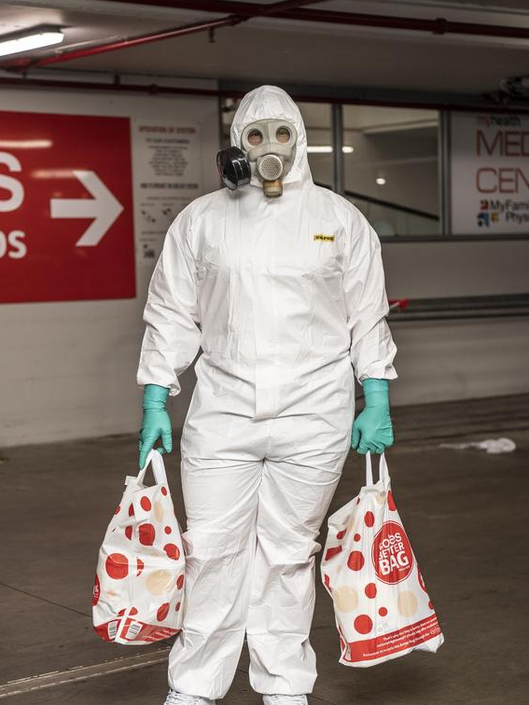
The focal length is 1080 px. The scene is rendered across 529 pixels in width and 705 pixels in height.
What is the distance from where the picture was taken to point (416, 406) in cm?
769

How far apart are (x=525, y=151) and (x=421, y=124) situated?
1001 millimetres

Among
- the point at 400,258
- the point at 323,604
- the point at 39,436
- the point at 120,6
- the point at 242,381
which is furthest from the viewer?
the point at 400,258

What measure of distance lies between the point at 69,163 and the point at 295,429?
444 centimetres

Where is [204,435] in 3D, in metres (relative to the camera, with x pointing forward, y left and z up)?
(2.49, 0.14, -0.19)

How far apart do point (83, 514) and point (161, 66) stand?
2952 millimetres

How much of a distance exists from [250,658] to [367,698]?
0.35m

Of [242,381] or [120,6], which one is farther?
[120,6]

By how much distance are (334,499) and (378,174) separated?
130 inches

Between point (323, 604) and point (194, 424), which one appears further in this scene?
point (323, 604)

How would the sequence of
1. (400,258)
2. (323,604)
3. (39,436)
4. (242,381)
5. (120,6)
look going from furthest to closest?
(400,258), (39,436), (120,6), (323,604), (242,381)

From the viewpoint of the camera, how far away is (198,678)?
250cm

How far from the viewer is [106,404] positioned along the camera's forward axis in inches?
265

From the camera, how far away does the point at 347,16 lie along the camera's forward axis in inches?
184

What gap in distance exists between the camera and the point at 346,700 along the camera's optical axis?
108 inches

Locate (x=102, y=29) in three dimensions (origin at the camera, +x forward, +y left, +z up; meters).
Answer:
(5.31, 0.80, 1.60)

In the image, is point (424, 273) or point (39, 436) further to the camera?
point (424, 273)

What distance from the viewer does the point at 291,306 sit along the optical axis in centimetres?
248

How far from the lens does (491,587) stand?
365cm

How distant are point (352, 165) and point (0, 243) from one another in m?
2.60

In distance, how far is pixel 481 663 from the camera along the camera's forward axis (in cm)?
298

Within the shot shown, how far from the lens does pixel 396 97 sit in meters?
7.72

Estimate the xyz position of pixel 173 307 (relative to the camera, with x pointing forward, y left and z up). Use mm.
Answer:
(2566, 218, 108)
